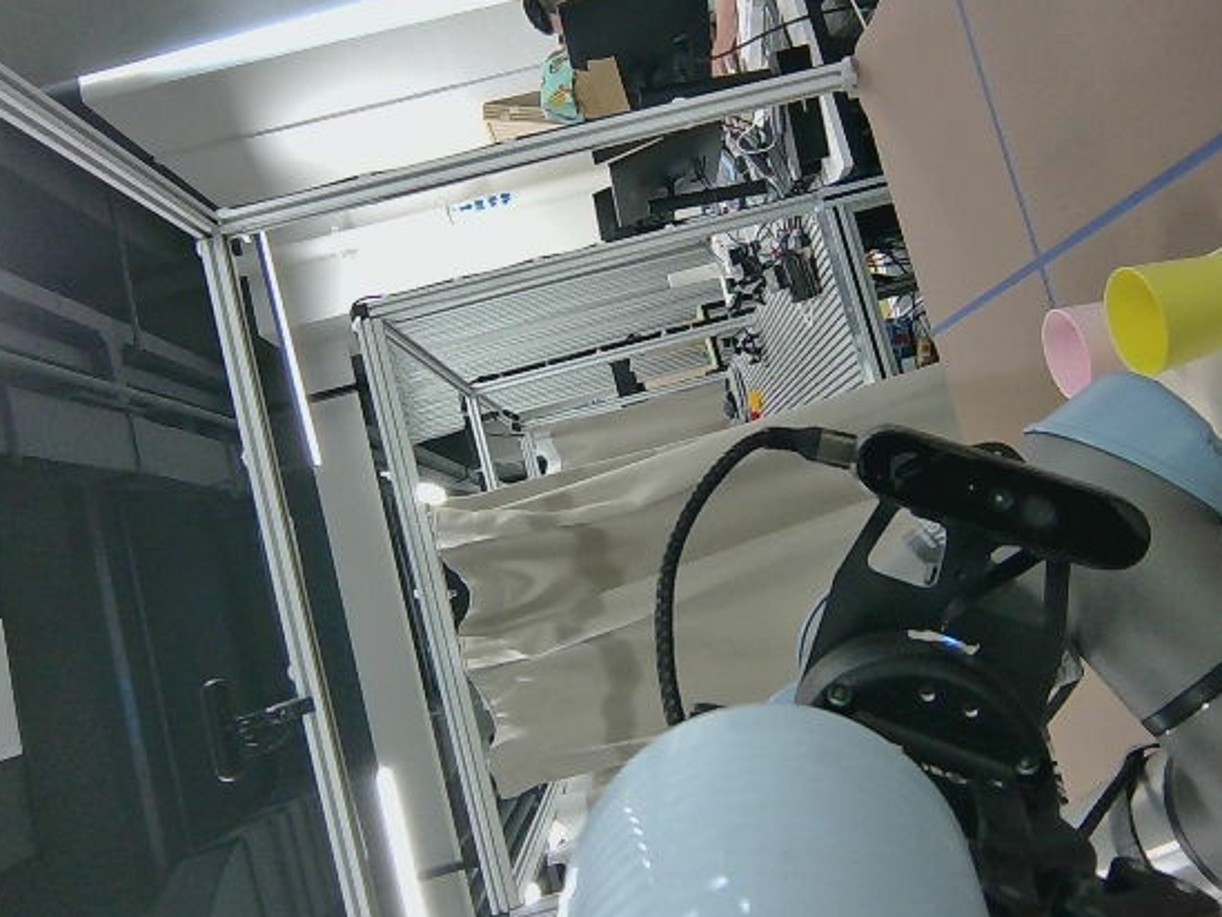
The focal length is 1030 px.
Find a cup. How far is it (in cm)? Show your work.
Pixel: (1174, 310)
Edges: (1169, 260), (1204, 354)
Span in pixels = √((1204 − 1169)² + (354 − 260)²) = 100 px
Actual span ≈ 6.5 cm
Depth = focal length × actual span / span in pixels = 1030 × 6.5 / 100 = 67.0 cm
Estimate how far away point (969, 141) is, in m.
1.112
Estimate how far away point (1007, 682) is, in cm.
33.9
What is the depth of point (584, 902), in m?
0.228
